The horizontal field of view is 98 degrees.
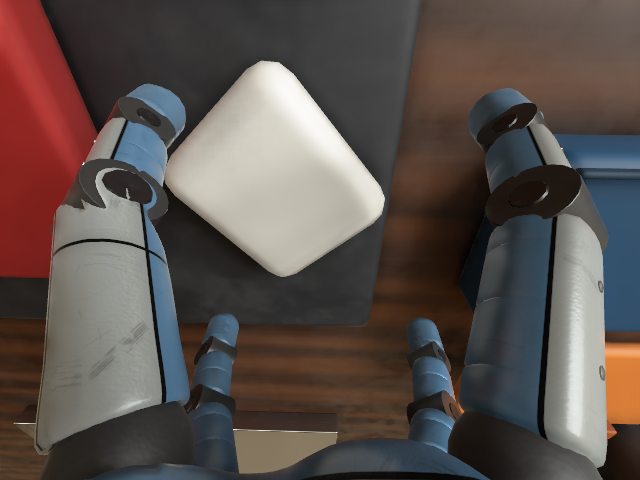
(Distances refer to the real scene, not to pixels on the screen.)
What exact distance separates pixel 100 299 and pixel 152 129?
0.056 metres

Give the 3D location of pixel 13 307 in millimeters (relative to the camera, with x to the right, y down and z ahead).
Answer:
(-268, 59, 243)

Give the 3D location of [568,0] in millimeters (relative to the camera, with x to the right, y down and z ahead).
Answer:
(122, -117, 136)

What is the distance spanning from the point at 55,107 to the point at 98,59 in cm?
3.1

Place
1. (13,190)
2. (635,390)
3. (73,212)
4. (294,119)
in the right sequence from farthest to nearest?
(635,390), (13,190), (294,119), (73,212)

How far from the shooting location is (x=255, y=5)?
123 millimetres

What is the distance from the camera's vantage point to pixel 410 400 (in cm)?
36.5

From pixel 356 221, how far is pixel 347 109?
0.059 metres

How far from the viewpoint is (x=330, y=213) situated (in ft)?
0.485

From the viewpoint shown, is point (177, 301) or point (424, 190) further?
point (177, 301)

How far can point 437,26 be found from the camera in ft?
0.469

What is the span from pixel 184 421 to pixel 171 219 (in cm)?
16.9

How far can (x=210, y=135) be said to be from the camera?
12.8 cm

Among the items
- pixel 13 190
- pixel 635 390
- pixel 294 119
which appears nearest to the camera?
pixel 294 119

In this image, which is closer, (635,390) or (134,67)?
(134,67)

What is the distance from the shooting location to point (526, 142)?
0.231ft

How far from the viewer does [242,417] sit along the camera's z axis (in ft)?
1.259

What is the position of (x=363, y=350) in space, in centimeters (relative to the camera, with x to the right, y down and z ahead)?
(4.8, 12.1, 30.4)

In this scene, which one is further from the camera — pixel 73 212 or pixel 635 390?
pixel 635 390

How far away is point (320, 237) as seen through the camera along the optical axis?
15.7 cm

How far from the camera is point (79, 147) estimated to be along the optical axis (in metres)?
0.140

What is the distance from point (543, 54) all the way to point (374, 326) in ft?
0.779

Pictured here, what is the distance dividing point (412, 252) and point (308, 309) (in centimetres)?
9.8
